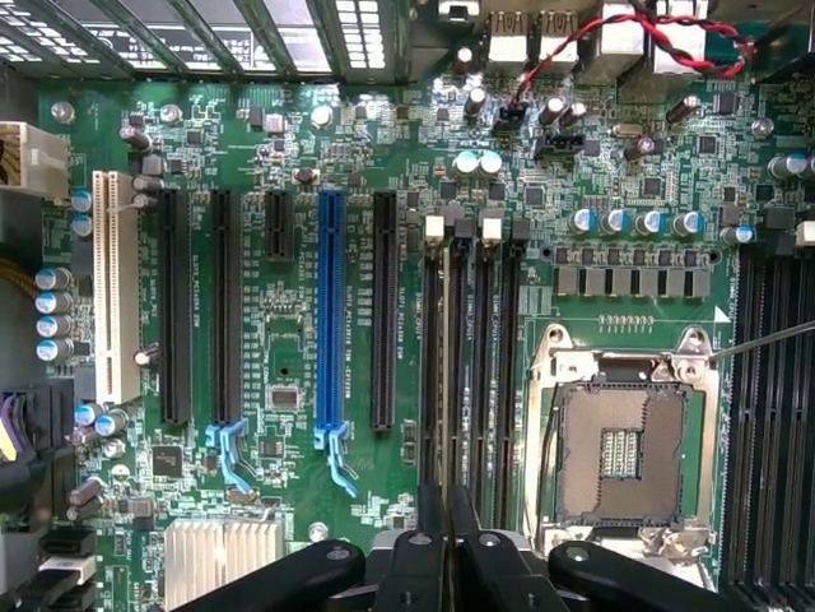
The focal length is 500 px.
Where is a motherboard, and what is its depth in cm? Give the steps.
Pixel: (344, 296)
Endpoints: (39, 347), (733, 332)
Apparent span = √((733 - 39)² + (347 - 332)²) = 694 px
Real span ≈ 27.3 cm
Depth = focal length · real span / apparent span = 500 · 27.3 / 694 = 19.7 cm
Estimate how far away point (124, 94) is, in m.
0.193
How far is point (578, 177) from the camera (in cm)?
19.6
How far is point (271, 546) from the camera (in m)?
0.199
